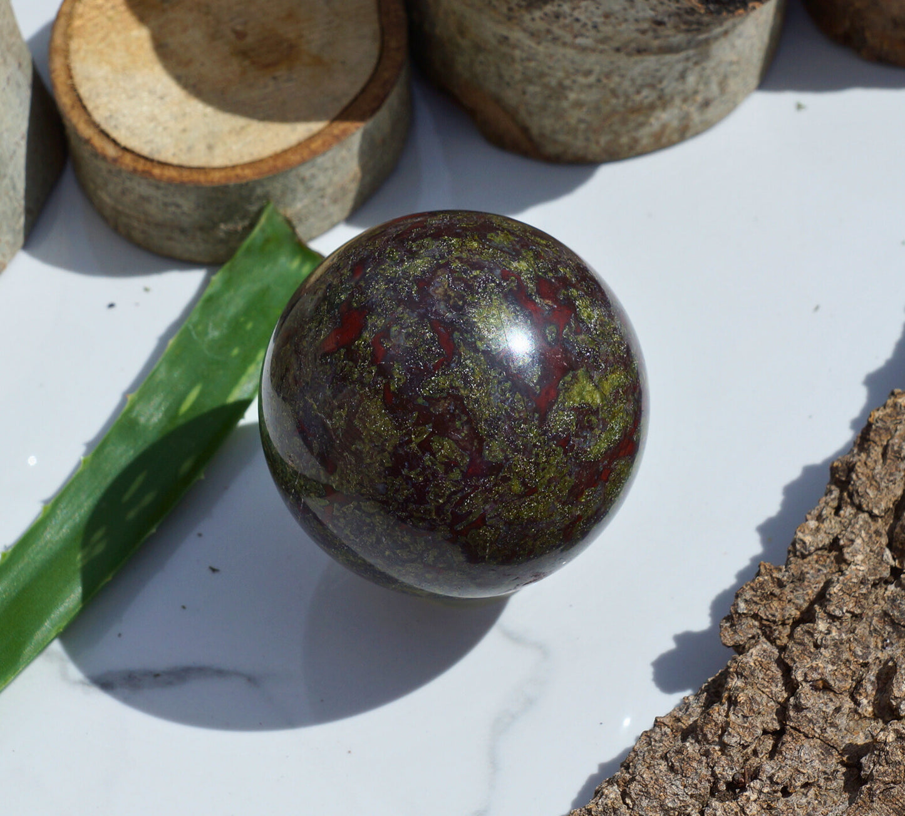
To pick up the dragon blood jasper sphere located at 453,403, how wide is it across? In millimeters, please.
59
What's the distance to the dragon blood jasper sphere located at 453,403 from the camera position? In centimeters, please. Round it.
23
